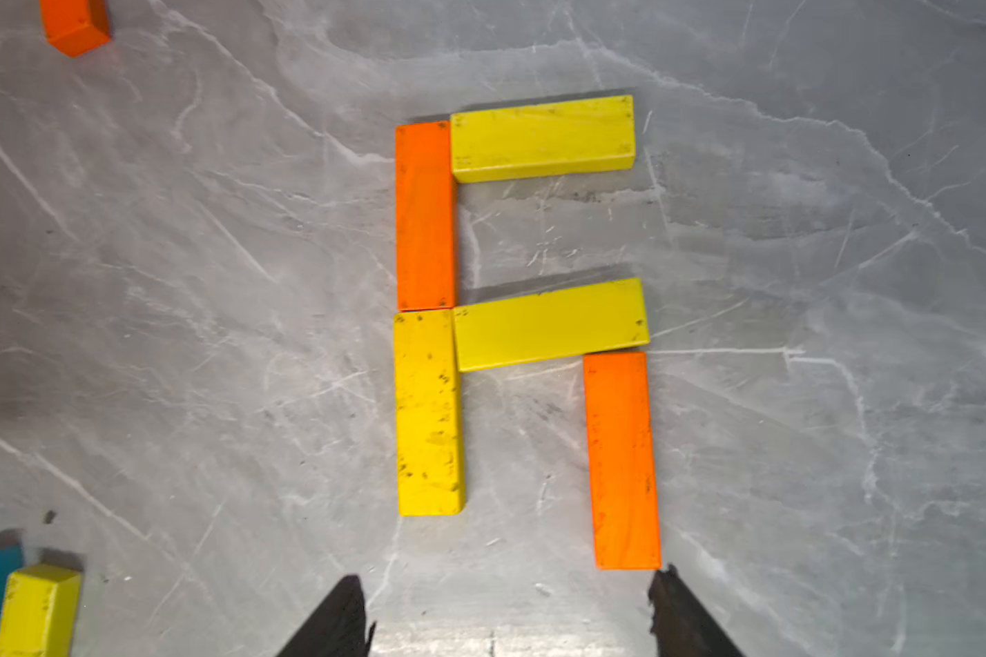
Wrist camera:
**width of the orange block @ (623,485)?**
1.1 in

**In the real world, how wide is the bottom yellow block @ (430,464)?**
1.2 in

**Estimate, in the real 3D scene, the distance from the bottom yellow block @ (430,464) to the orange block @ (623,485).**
3.5 in

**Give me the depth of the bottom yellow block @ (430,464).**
8.6 in

